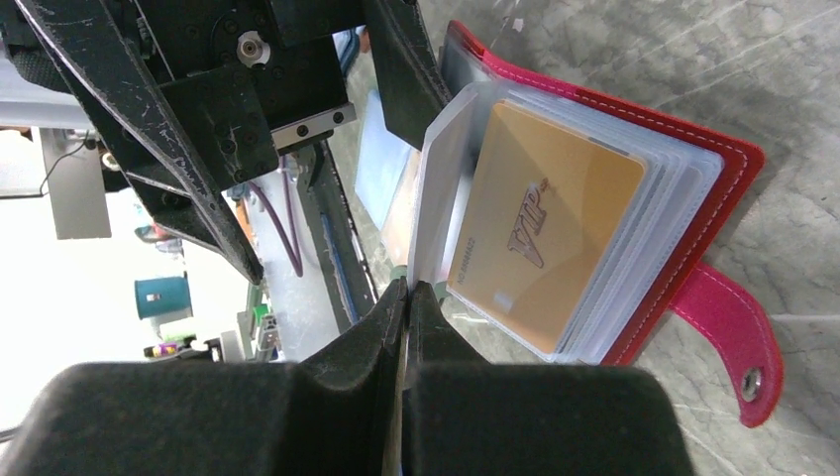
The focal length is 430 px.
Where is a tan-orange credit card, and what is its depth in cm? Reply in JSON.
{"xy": [555, 183], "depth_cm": 13.6}
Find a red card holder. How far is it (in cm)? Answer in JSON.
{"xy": [712, 302], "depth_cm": 14.0}
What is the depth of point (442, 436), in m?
0.030
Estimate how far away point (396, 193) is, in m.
0.315
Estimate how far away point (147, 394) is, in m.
0.032
